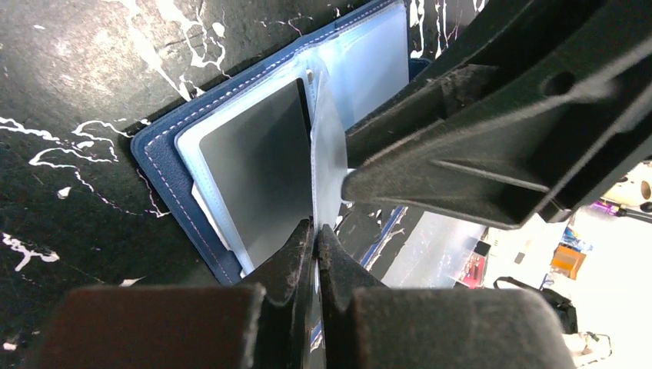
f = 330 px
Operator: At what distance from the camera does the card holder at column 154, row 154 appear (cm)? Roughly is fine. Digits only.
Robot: 11
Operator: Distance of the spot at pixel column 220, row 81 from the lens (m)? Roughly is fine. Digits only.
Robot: 0.12
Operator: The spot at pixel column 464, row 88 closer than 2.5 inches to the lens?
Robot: nope
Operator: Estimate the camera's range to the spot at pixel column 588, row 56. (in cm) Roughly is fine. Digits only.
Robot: 10
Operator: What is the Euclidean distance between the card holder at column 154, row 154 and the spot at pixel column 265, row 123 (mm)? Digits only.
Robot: 48
